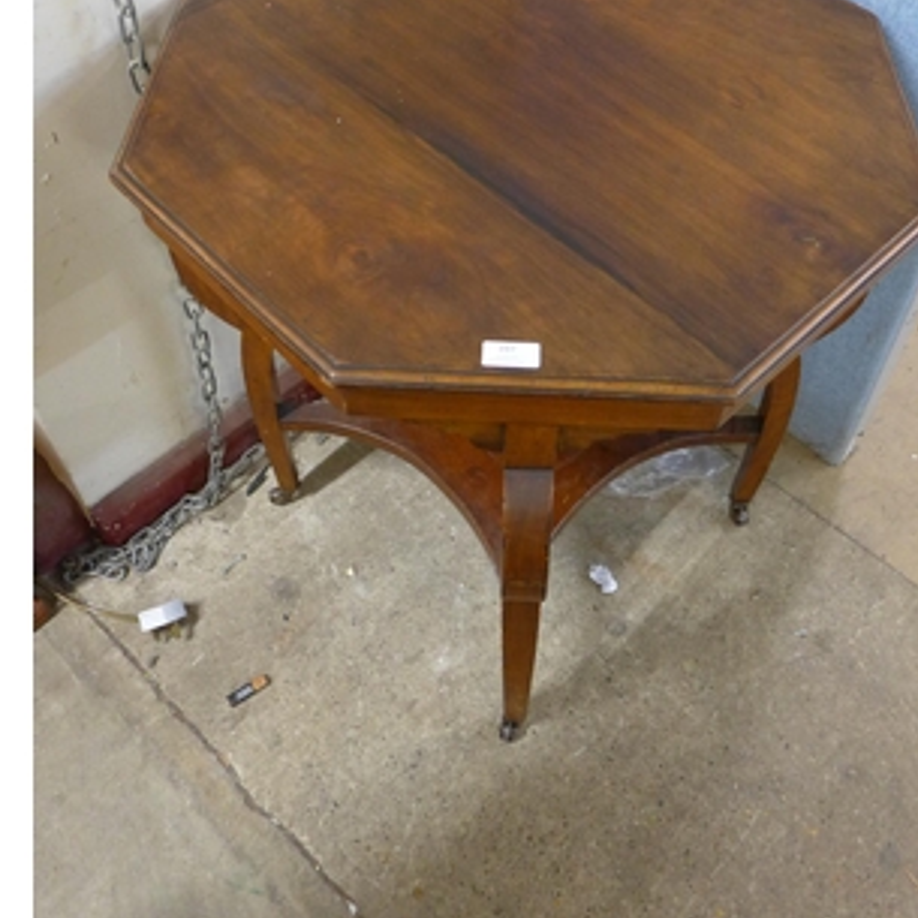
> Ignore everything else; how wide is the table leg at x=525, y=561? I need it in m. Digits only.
0.06
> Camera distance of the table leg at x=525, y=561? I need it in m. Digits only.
1.82
